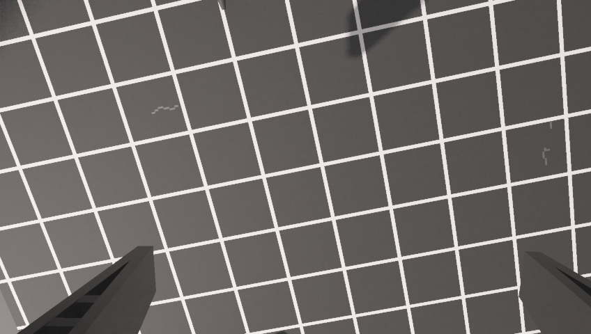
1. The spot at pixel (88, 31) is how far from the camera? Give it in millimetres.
The depth is 170 millimetres.
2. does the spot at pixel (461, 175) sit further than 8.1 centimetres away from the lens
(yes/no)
Yes
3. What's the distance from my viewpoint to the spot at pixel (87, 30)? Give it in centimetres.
Roughly 17.0 centimetres from the viewpoint.
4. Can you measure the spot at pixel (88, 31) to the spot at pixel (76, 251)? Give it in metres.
~0.077 metres
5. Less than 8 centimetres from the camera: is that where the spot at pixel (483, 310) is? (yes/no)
No
